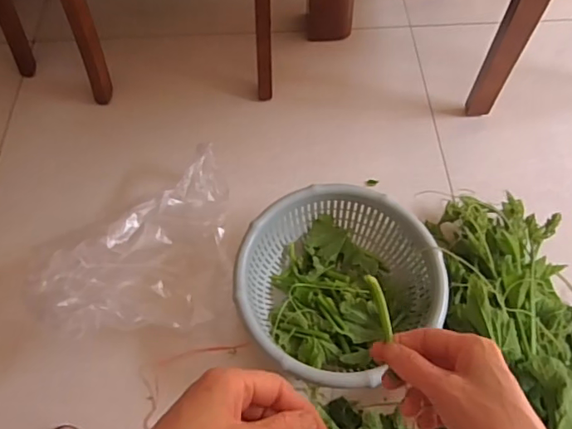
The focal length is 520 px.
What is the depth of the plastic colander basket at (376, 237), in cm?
75.8
